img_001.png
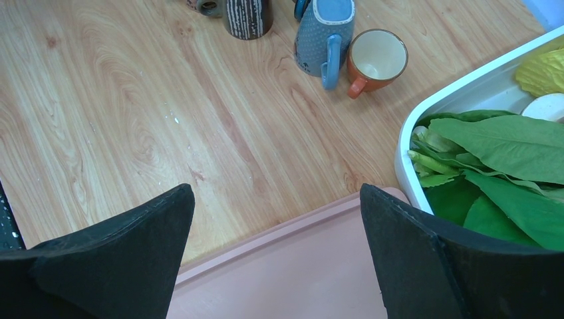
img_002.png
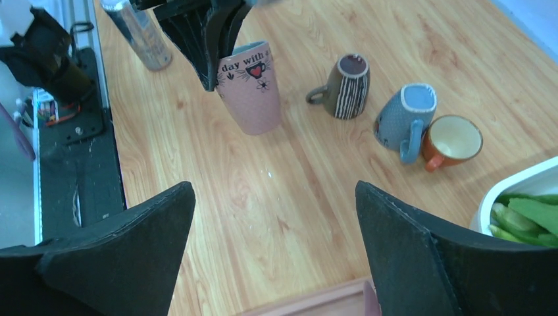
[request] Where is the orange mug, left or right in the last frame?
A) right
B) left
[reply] A
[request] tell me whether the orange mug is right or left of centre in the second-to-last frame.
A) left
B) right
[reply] B
